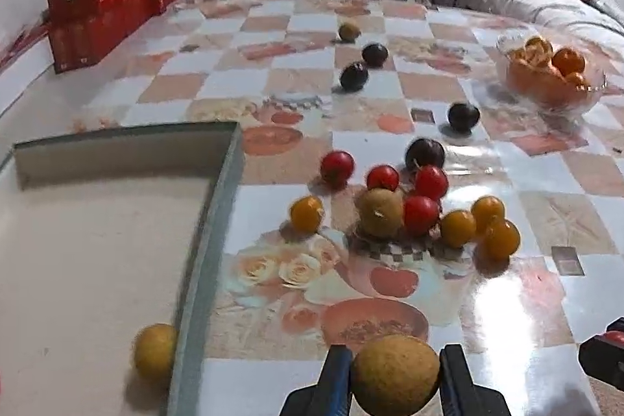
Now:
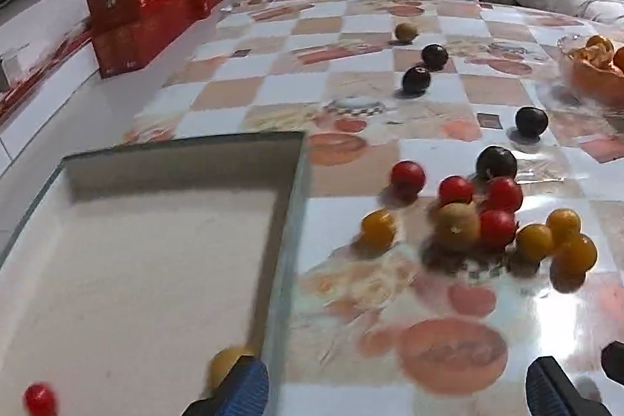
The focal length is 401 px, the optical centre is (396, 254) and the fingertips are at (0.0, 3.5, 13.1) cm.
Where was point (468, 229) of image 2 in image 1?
[391, 213]
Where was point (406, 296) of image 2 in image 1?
[330, 278]
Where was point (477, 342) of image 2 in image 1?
[398, 321]
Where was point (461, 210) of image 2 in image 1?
[384, 195]
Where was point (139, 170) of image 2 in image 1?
[82, 159]
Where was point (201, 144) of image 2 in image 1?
[139, 133]
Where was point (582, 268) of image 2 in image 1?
[505, 252]
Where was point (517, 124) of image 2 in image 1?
[449, 119]
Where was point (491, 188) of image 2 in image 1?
[417, 177]
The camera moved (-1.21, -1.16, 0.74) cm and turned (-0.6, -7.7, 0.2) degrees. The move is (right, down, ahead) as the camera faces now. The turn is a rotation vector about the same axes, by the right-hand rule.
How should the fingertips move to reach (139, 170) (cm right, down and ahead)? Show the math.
Match in image 1: (82, 159)
Lens distortion: too large to triangulate
Depth ≈ 24.3 cm
Right of the camera ≈ -18.6 cm
Down from the camera ≈ -6.1 cm
From the fingertips = (right, down, depth) - fingertips = (-18.6, -6.1, 24.3) - (0.0, 3.5, 13.1) = (-18.6, -9.6, 11.2) cm
Between the fingers? no
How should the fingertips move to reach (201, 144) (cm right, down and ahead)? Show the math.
Match in image 1: (139, 133)
Lens distortion: too large to triangulate
Depth ≈ 23.8 cm
Right of the camera ≈ -13.0 cm
Down from the camera ≈ -7.4 cm
From the fingertips = (right, down, depth) - fingertips = (-13.0, -7.4, 23.8) - (0.0, 3.5, 13.1) = (-13.0, -10.9, 10.7) cm
Between the fingers? no
